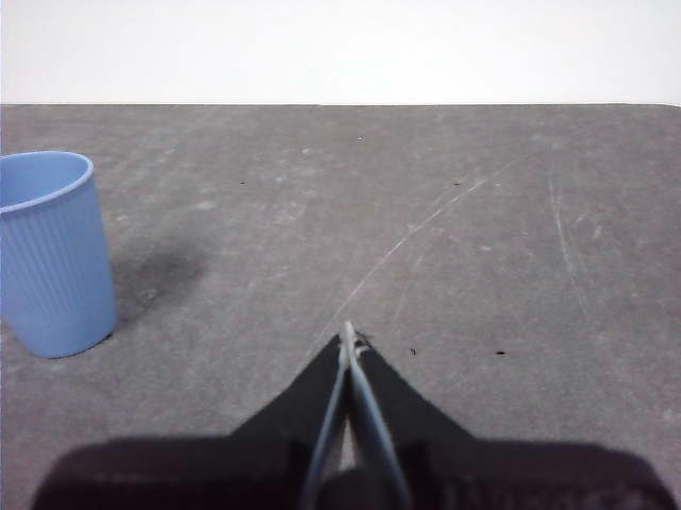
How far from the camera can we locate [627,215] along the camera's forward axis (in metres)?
0.421

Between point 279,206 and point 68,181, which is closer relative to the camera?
point 68,181

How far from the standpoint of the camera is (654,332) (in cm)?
30.0

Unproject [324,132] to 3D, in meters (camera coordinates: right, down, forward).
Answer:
(-0.032, -0.157, 0.619)

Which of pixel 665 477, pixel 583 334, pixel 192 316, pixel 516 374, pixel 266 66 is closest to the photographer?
pixel 665 477

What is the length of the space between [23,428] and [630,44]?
30.31 inches

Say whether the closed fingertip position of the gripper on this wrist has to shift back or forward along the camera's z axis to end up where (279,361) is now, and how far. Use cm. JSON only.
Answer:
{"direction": "forward", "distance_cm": 15.3}

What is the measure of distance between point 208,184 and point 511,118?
40.8cm

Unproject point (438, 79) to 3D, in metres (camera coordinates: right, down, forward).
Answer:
(0.128, -0.249, 0.686)

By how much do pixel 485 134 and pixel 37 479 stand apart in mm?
553

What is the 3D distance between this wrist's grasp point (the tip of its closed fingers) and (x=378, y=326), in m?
0.179

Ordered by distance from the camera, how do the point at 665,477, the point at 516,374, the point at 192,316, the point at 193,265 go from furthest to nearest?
the point at 193,265 > the point at 192,316 > the point at 516,374 > the point at 665,477

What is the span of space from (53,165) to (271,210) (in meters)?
0.195

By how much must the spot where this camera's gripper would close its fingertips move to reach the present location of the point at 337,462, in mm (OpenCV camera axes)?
(-2, 23, -22)

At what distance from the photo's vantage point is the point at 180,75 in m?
0.706

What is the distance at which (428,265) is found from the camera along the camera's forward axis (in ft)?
1.201

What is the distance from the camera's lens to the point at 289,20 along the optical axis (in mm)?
656

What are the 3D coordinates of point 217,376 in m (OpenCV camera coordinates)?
(-0.076, 0.071, 0.278)

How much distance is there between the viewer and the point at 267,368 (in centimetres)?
28.3

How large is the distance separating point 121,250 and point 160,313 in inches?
3.87

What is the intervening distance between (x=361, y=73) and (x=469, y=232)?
15.03 inches

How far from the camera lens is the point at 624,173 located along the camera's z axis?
493 millimetres

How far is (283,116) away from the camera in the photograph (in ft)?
2.207

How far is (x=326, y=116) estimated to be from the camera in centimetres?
67.0

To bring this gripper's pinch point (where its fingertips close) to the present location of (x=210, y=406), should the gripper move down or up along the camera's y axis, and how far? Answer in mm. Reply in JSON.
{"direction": "down", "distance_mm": 57}

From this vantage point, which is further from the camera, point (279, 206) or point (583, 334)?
point (279, 206)
